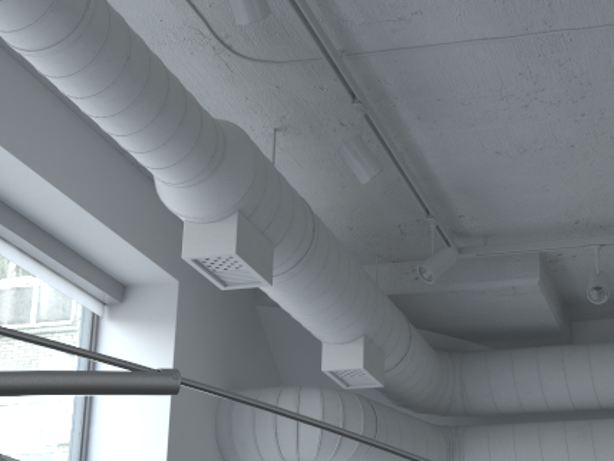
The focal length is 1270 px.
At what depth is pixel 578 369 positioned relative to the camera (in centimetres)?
569

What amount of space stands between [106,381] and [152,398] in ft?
11.4

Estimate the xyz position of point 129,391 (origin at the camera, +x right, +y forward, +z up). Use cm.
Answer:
(-19, 142, -18)

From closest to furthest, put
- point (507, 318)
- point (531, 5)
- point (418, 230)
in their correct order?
1. point (531, 5)
2. point (418, 230)
3. point (507, 318)

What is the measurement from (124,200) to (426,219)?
1117mm

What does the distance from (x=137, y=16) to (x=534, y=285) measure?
2332 millimetres

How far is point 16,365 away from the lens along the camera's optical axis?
37.2 metres

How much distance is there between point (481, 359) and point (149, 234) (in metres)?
1.87

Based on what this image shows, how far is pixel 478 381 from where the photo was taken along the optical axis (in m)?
5.83

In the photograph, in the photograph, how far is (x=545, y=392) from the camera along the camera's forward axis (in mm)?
5737

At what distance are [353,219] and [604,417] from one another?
6.06 ft

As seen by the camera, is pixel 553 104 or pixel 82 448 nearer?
pixel 553 104

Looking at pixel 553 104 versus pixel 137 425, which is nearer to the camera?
pixel 553 104

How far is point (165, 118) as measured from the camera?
3299 millimetres

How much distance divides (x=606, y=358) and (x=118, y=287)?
222 centimetres

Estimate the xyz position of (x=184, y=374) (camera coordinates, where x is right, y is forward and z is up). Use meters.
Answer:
(-0.47, 4.94, -0.55)

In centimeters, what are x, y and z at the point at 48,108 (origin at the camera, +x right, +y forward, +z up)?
(-81, 415, 38)

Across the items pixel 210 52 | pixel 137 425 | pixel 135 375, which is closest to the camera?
pixel 135 375

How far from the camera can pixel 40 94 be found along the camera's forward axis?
4.12m

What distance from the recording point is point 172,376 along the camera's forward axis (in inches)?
57.3

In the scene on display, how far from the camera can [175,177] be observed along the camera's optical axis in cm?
354

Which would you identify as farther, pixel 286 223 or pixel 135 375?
pixel 286 223

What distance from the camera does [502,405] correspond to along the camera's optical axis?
5827mm
